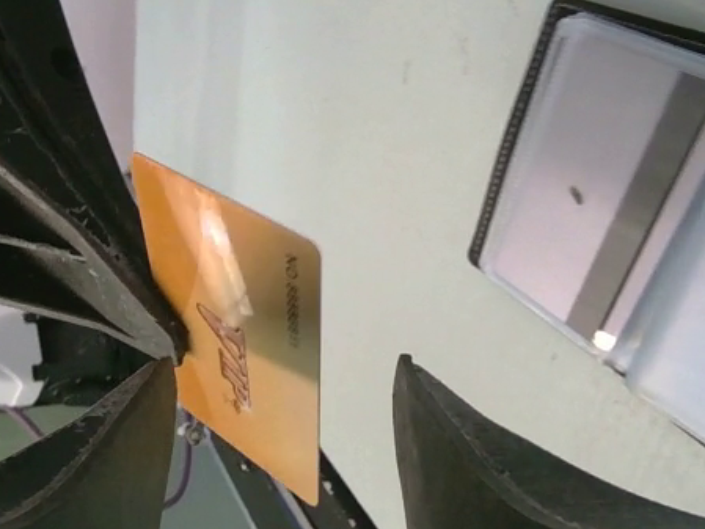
**Question:** Who is nearer to the camera, the spot at x=208, y=355 or the spot at x=529, y=336?
**Answer:** The spot at x=208, y=355

**Question:** What depth would a depth sensor at the camera report for the spot at x=672, y=466?
**Answer:** Roughly 22.0 cm

**Question:** Distance of the spot at x=244, y=435 from camera < 44 cm? Reply YES or NO.
**Answer:** YES

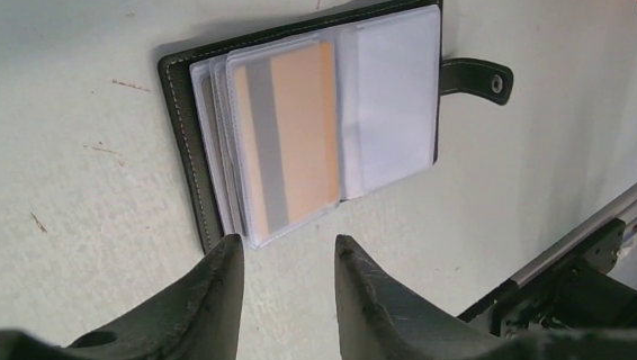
**Question:** Who is nearer to the camera, the spot at x=197, y=187 or the spot at x=377, y=161?
**Answer:** The spot at x=197, y=187

**Question:** What depth would a depth sensor at the camera report for the spot at x=247, y=123?
**Answer:** Roughly 21.3 cm

**Question:** Distance of the spot at x=261, y=72 from camera < 10 cm? Reply YES or NO.
**Answer:** NO

